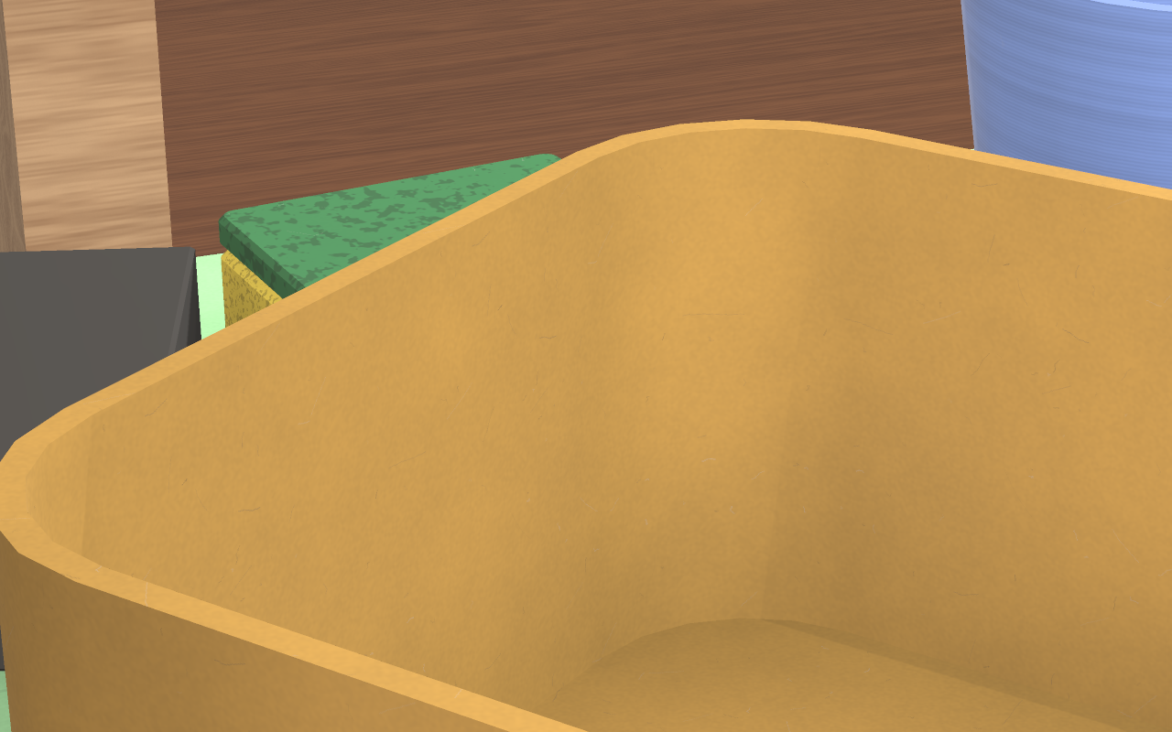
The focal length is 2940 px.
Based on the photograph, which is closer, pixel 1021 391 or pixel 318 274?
pixel 1021 391

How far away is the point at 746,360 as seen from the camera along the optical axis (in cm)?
42.6

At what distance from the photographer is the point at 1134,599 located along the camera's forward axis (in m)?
0.41

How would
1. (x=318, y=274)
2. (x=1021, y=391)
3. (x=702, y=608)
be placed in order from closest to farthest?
(x=1021, y=391)
(x=702, y=608)
(x=318, y=274)

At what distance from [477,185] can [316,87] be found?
2848 millimetres

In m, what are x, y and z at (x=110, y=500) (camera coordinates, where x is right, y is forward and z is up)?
(-0.054, 0.332, -0.015)

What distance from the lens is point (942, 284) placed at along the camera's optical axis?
1.339 ft

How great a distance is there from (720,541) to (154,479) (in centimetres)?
12.2

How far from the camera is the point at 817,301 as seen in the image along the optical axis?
0.42 meters

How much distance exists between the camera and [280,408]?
35.4 cm

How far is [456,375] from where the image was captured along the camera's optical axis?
1.261 feet

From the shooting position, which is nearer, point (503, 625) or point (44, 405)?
point (503, 625)

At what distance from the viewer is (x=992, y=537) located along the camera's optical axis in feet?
1.37

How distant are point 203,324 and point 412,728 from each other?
0.30 meters

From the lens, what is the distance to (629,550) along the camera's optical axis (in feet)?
1.41

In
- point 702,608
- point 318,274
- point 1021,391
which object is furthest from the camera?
point 318,274

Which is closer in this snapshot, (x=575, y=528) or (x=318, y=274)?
(x=575, y=528)

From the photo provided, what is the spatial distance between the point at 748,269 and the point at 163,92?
2.98 metres

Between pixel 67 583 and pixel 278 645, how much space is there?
2.7 centimetres

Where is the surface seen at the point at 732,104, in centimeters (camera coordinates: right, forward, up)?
(16.3, 328.2, 29.2)

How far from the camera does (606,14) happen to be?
11.826 feet

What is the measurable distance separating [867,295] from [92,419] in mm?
132

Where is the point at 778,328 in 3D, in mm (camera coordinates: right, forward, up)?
(28, 423, 5)
